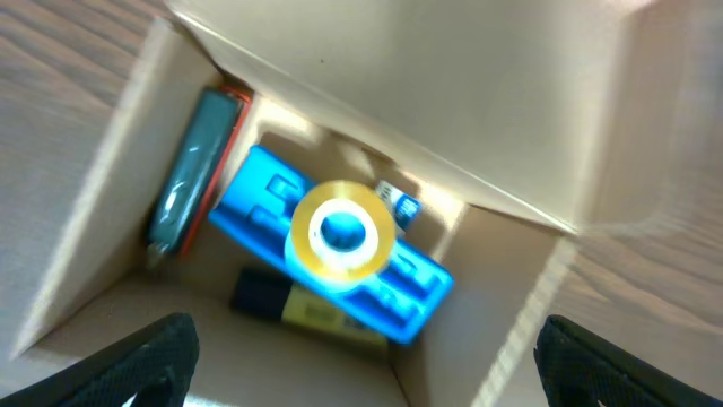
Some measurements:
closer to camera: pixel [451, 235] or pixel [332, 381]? pixel [332, 381]
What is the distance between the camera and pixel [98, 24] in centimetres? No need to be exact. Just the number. 20
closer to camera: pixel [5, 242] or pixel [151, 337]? pixel [151, 337]
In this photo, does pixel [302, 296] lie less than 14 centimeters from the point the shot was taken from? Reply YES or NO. NO.
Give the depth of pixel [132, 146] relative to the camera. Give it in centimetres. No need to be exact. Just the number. 14
